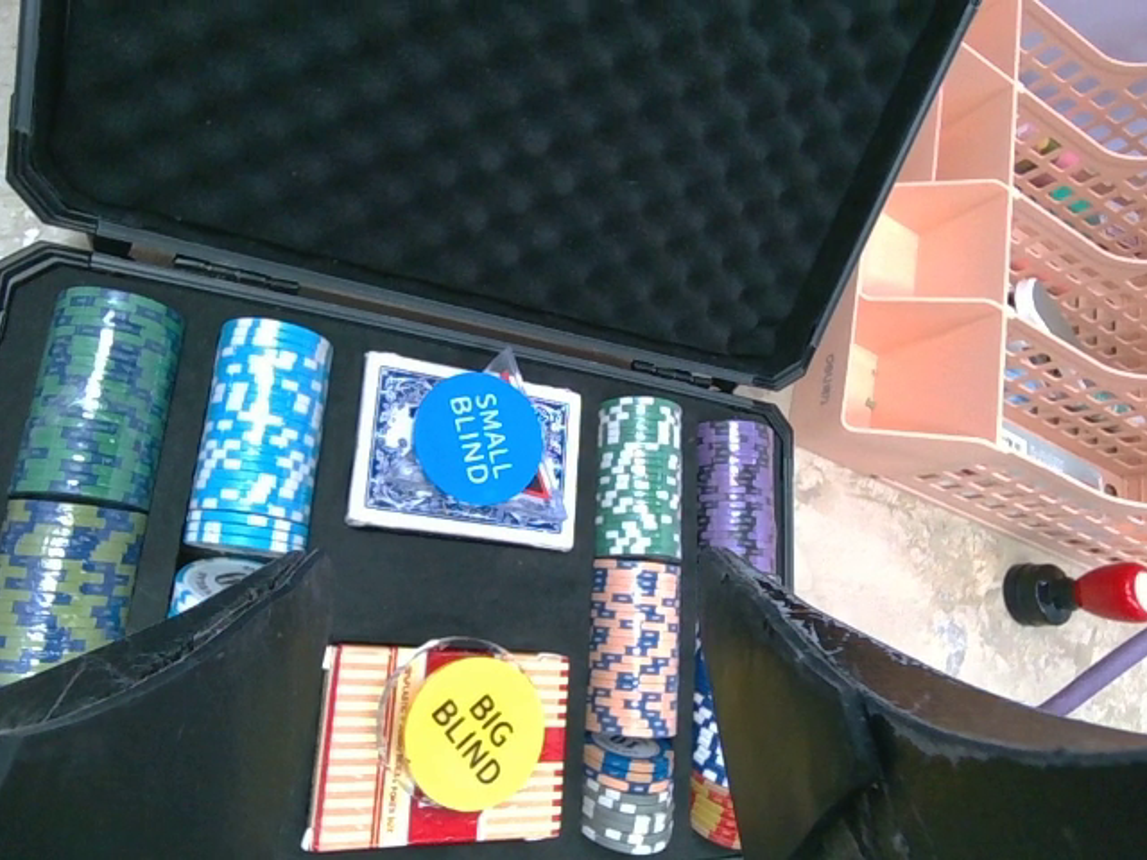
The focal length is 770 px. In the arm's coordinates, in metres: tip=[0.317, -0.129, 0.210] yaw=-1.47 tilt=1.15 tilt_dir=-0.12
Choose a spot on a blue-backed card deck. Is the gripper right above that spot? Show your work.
Blue-backed card deck: pixel (396, 500)
Spot straight below the gripper: (355, 604)
Gap right in the picture: about 0.011 m
Gap up in the picture: about 0.036 m
Picture right, in the arm's axes = (cos(yaw), sin(yaw)) = (cos(-1.47), sin(-1.47)) = (0.101, -0.995)
Picture up, in the arm's axes = (-sin(yaw), cos(yaw)) = (0.995, 0.101)
Move = gap right * picture right + gap up * picture up = 0.011 * (0.101, -0.995) + 0.036 * (0.995, 0.101) = (0.037, -0.007) m
New position = tip + move = (0.317, -0.129) + (0.037, -0.007) = (0.354, -0.136) m
Distance to move = sqrt(0.037^2 + (-0.007)^2) = 0.038 m
Lined up (within 0.02 m)? 0.038 >= 0.02, so no
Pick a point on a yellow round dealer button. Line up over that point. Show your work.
Yellow round dealer button: pixel (475, 730)
Spot straight below the gripper: (355, 604)
Gap right in the picture: about 0.038 m
Gap up in the picture: about -0.042 m
Picture right, in the arm's axes = (cos(yaw), sin(yaw)) = (cos(-1.47), sin(-1.47)) = (0.101, -0.995)
Picture up, in the arm's axes = (-sin(yaw), cos(yaw)) = (0.995, 0.101)
Move = gap right * picture right + gap up * picture up = 0.038 * (0.101, -0.995) + (-0.042) * (0.995, 0.101) = (-0.038, -0.042) m
New position = tip + move = (0.317, -0.129) + (-0.038, -0.042) = (0.279, -0.171) m
Distance to move = sqrt((-0.038)^2 + (-0.042)^2) = 0.057 m
Lined up to begin with (within 0.02 m)? 0.057 >= 0.02, so no
